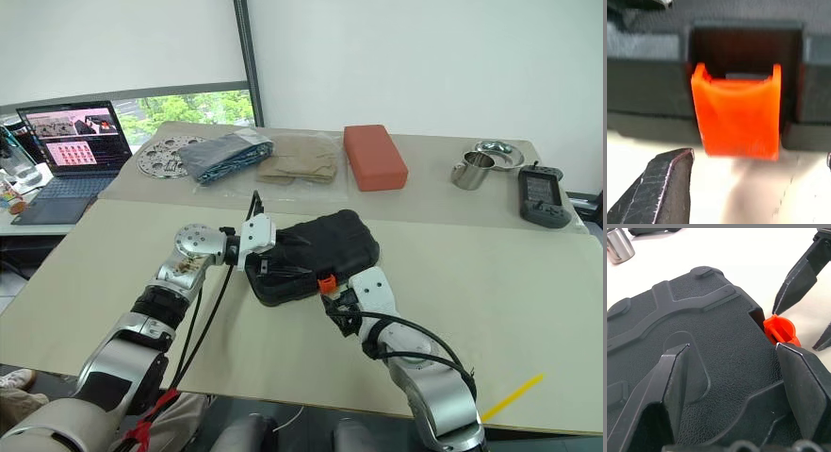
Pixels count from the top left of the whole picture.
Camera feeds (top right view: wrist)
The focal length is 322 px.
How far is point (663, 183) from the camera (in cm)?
7.3
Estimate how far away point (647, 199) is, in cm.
6.8
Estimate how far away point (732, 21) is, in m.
0.095
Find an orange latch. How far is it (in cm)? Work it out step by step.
Position in the image: (735, 112)
Edges: (695, 110), (780, 112)
Apparent span = sqrt((780 - 695)**2 + (112 - 110)**2) = 85 px
Actual span ~ 2.6 cm
Distance = focal length * actual span / apparent span = 322 * 2.6 / 85 = 9.8 cm
